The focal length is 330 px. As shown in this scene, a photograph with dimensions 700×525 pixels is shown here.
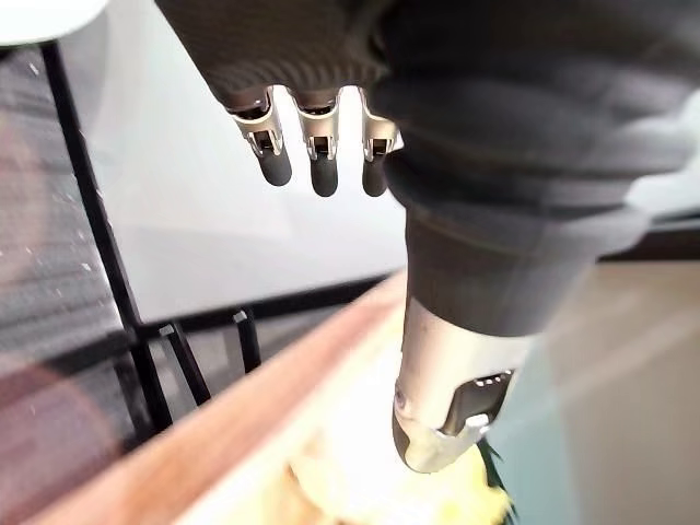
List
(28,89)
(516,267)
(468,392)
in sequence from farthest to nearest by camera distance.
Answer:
(28,89) → (468,392) → (516,267)

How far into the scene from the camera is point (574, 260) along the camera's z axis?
65 millimetres

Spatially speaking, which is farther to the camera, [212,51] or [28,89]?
[28,89]

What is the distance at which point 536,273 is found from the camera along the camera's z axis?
0.067 meters

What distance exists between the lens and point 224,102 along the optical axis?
109 millimetres

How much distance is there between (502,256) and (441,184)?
0.019 metres

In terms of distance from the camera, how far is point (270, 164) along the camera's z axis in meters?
0.164

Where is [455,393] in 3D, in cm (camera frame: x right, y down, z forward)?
(2.7, 3.4, 9.5)

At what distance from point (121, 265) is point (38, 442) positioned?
0.375 meters

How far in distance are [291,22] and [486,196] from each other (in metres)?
0.051

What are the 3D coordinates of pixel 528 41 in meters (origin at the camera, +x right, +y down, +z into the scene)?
(0.023, -0.032, 0.045)

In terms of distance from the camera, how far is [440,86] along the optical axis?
54 millimetres

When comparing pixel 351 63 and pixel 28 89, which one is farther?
pixel 28 89

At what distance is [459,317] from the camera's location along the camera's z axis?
80 mm

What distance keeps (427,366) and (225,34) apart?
0.311 ft

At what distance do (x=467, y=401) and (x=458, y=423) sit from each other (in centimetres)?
1.1

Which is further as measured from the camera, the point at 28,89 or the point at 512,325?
the point at 28,89

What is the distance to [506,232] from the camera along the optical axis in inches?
2.42

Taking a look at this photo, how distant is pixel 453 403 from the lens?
0.319ft

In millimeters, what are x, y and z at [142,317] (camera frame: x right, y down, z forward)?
(-508, 105, 781)

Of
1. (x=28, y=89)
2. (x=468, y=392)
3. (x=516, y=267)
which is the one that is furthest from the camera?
(x=28, y=89)

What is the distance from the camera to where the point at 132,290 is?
771mm

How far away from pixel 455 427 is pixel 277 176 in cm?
13.9
